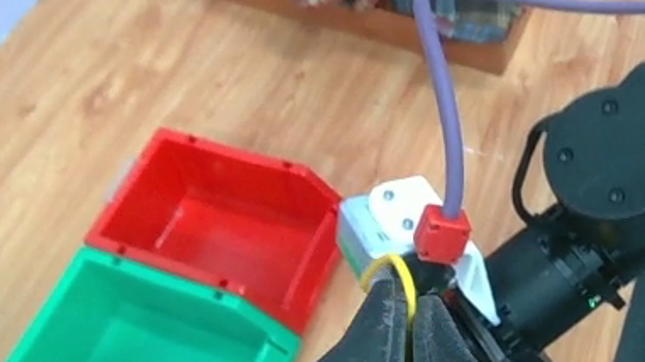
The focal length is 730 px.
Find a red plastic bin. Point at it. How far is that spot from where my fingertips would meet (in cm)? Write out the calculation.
Where the fingertips would meet: at (409, 303), depth ≈ 14.9 cm
Red plastic bin: at (222, 213), depth ≈ 66.5 cm
Ahead = object depth - fingertip depth = 66.5 - 14.9 = 51.6 cm
Right of the fingertips ≈ -17.2 cm
Down from the fingertips ≈ -1.7 cm
Distance = sqrt(ahead^2 + right^2 + down^2) = sqrt(51.6^2 + (-17.2)^2 + (-1.7)^2) = 54.4 cm
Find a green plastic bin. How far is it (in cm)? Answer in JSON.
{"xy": [148, 347], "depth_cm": 60.3}
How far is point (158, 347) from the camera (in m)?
0.60
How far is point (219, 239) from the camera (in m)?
0.65
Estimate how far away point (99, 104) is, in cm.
74.1
